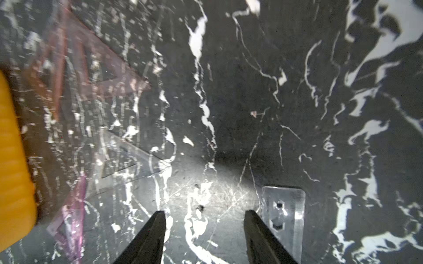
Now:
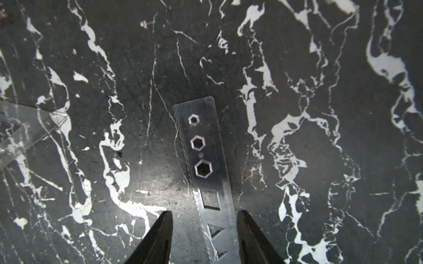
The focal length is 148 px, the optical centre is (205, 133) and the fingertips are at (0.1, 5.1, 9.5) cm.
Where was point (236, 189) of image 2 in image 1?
out of view
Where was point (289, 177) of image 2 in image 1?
out of view
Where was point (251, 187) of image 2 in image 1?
out of view
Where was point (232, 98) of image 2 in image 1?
[325, 197]
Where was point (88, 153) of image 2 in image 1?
[177, 198]
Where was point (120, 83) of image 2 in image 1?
[219, 154]
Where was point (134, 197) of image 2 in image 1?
[204, 244]
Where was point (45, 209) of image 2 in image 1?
[134, 226]
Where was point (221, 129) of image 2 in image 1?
[305, 220]
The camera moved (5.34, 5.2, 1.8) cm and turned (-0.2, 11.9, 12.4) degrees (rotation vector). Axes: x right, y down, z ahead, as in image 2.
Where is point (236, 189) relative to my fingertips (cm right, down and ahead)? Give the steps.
Same point in image 1: out of view, so can't triangulate
Depth by eye ≈ 12.5 cm
Right of the camera ≈ 2.6 cm
Down from the camera ≈ 4.4 cm
From the fingertips = (right, down, depth) - fingertips = (2.6, 4.4, 12.5) - (0.1, 5.1, 9.5) = (2.5, -0.7, 3.0) cm
Is that point where the fingertips would close? no
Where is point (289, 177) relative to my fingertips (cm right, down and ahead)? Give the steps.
Same point in image 1: out of view, so can't triangulate
Depth by eye ≈ 12.3 cm
Right of the camera ≈ 7.0 cm
Down from the camera ≈ 3.4 cm
From the fingertips = (right, down, depth) - fingertips = (7.0, 3.4, 12.3) - (0.1, 5.1, 9.5) = (6.9, -1.7, 2.8) cm
Is that point where the fingertips would close? no
